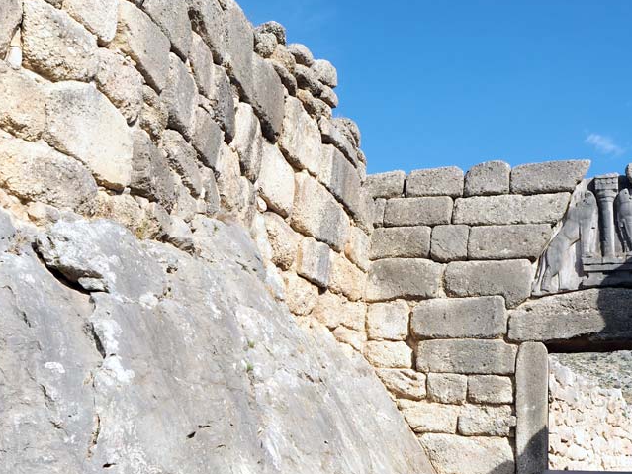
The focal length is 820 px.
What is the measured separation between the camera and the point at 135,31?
15.8ft

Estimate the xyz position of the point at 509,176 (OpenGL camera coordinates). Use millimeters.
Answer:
(2047, 637, -8554)

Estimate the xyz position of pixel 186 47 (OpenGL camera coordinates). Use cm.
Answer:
(-84, 123, -541)

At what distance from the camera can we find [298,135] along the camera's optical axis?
719 centimetres

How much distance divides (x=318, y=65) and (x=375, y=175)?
1871mm

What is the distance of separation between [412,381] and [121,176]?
4.55 metres

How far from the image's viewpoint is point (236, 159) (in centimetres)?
617

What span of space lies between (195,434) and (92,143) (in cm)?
166

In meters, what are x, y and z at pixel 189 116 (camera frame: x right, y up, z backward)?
(-0.82, 0.79, -5.41)

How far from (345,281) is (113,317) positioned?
4394mm

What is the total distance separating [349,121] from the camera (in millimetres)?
8434

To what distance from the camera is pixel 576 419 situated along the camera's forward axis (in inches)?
460

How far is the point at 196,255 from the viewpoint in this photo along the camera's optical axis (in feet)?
17.2

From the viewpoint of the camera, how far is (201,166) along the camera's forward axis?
18.4 feet

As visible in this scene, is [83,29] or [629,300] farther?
[629,300]

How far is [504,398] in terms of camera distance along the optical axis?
7839 mm

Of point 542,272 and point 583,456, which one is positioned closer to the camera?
point 542,272

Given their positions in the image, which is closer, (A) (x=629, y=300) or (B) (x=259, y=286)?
(B) (x=259, y=286)

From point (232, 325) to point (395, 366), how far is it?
375cm

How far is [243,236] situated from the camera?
6039 mm

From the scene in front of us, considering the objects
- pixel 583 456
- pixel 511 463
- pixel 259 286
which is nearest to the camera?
pixel 259 286

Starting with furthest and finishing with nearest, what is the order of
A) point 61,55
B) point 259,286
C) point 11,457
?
point 259,286 → point 61,55 → point 11,457

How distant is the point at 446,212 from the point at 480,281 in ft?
2.82
